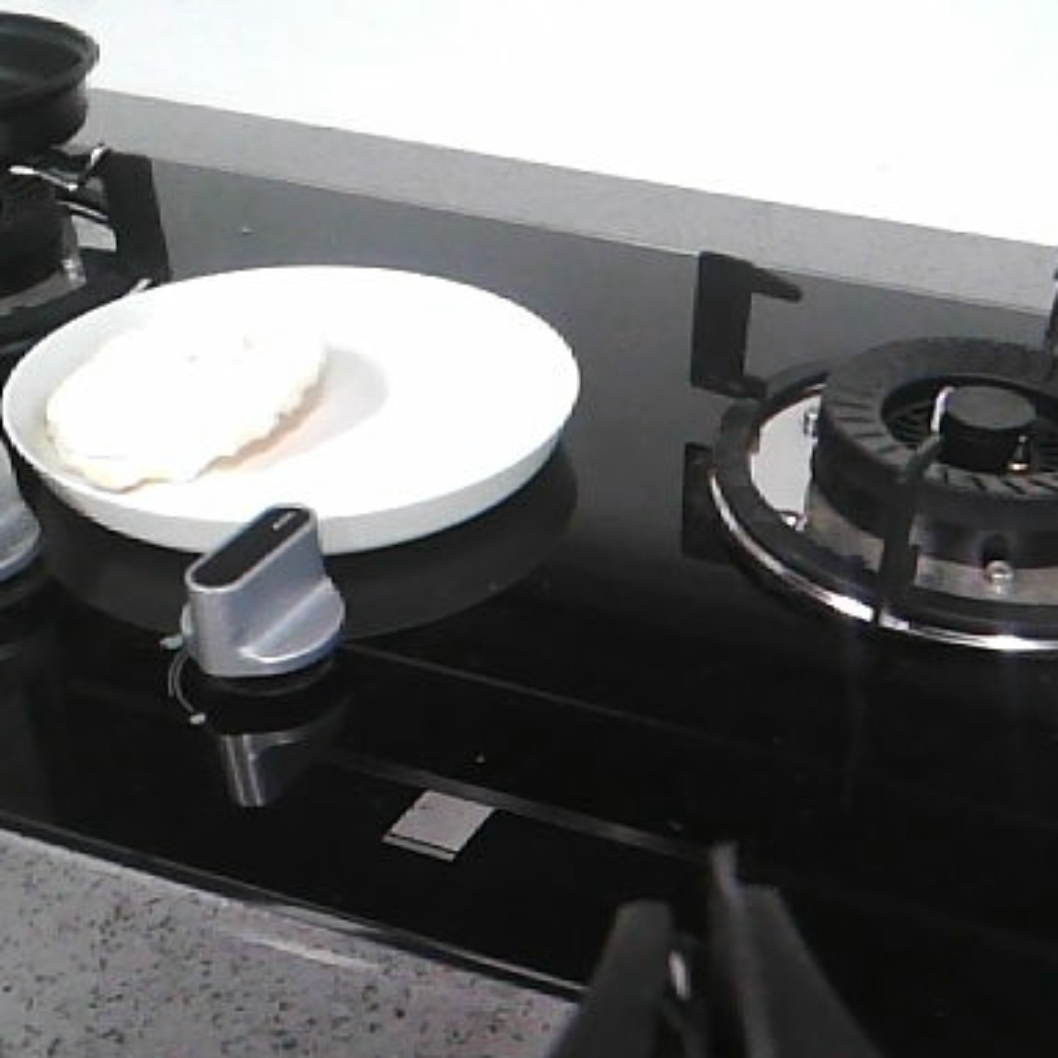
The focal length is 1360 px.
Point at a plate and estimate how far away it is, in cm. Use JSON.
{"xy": [448, 388], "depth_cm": 49.1}
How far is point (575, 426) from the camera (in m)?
0.490
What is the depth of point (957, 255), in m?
0.665
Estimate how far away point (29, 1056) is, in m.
0.277
